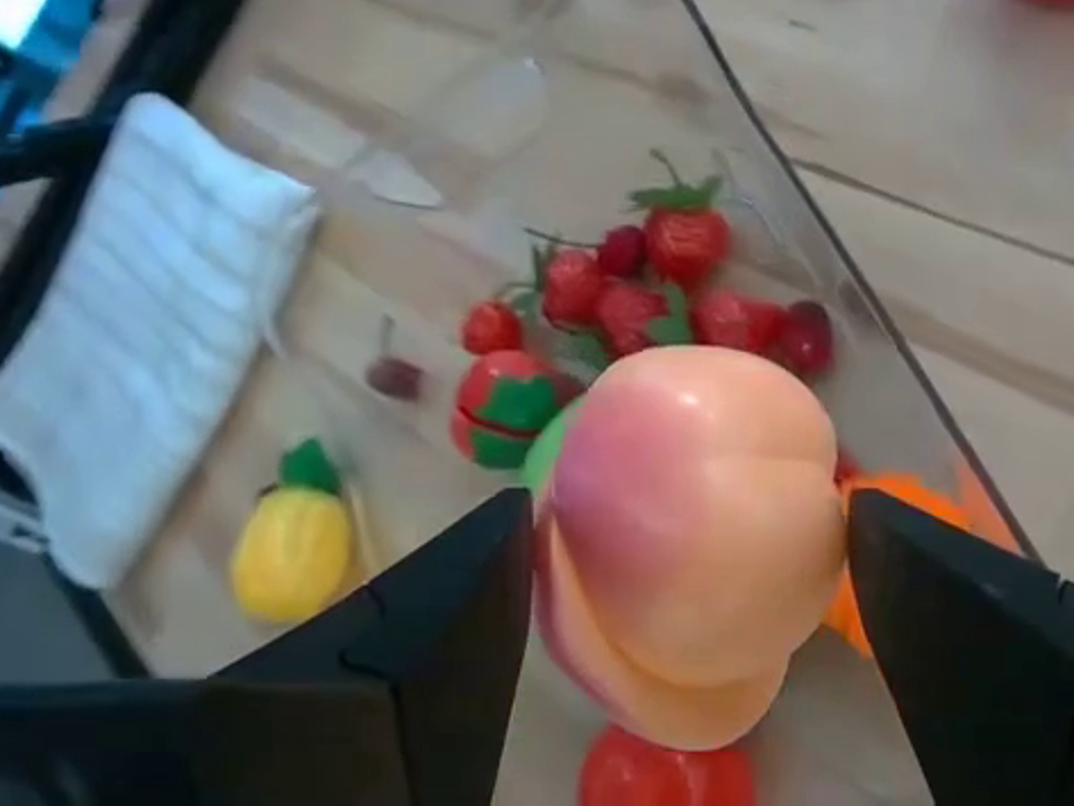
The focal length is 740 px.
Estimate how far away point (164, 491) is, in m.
0.39
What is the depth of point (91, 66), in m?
0.57
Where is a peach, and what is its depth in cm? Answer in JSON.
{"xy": [689, 539], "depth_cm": 9.7}
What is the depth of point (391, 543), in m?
0.33
